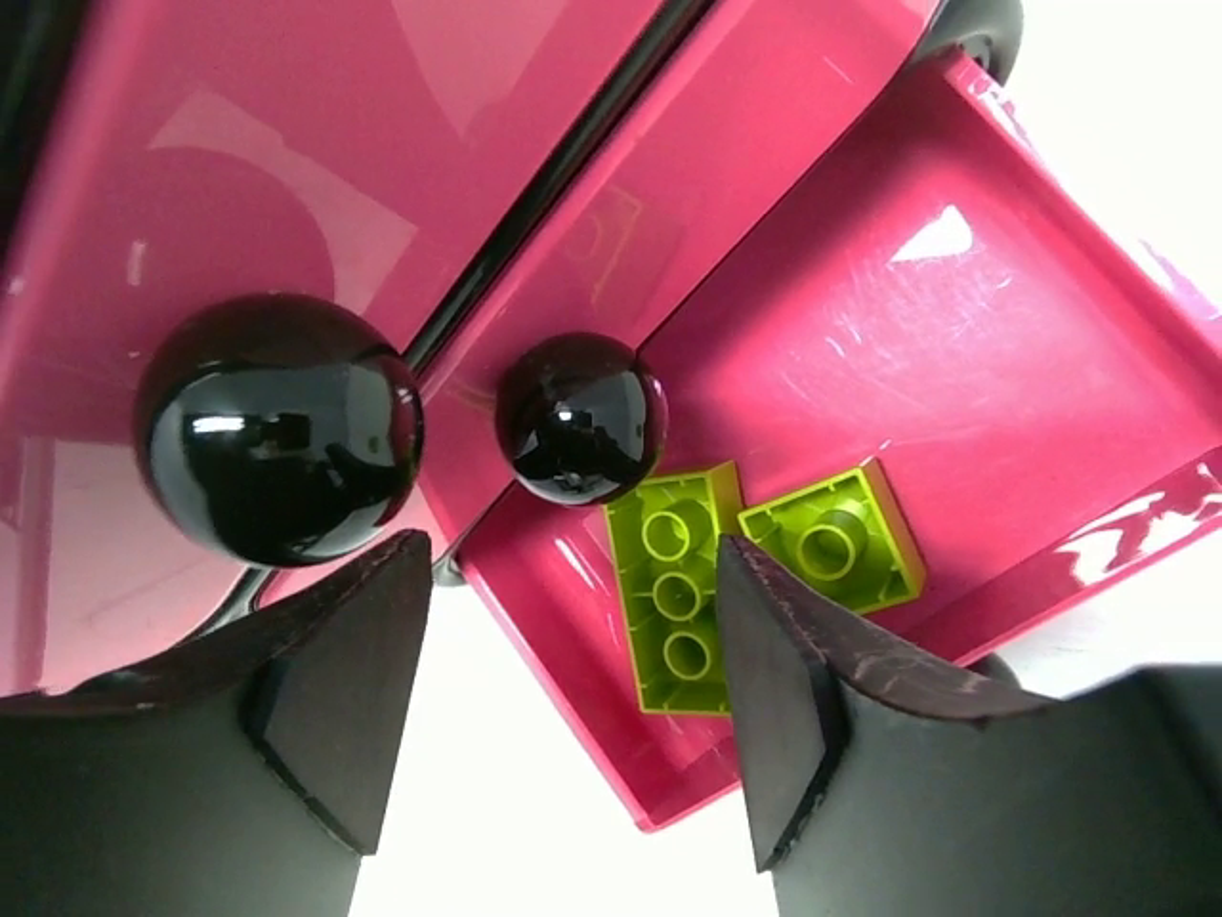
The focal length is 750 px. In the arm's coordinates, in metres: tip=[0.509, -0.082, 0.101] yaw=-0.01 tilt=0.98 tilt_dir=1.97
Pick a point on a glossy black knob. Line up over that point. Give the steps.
Glossy black knob: at (277, 409)
Going straight down, the gripper lands at: (677, 528)
Offset right in the image ≈ 0.017 m (as if seen from straight overhead; perspective puts the point's pixel left of the landing spot)
Offset up in the image ≈ 0.023 m
Image right, in the arm's axes = (cos(yaw), sin(yaw)) = (cos(-0.01), sin(-0.01)) = (1.000, -0.010)
Image up, in the arm's axes = (-sin(yaw), cos(yaw)) = (0.010, 1.000)
Move = offset right · image right + offset up · image up = 0.017 · (1.000, -0.010) + 0.023 · (0.010, 1.000) = (0.017, 0.023) m
Goal = tip + move = (0.509, -0.082) + (0.017, 0.023) = (0.526, -0.059) m
Length of the move = √(0.017² + 0.023²) = 0.029 m
Lined up before moving (within 0.02 m)? 0.029 ≥ 0.02, so no
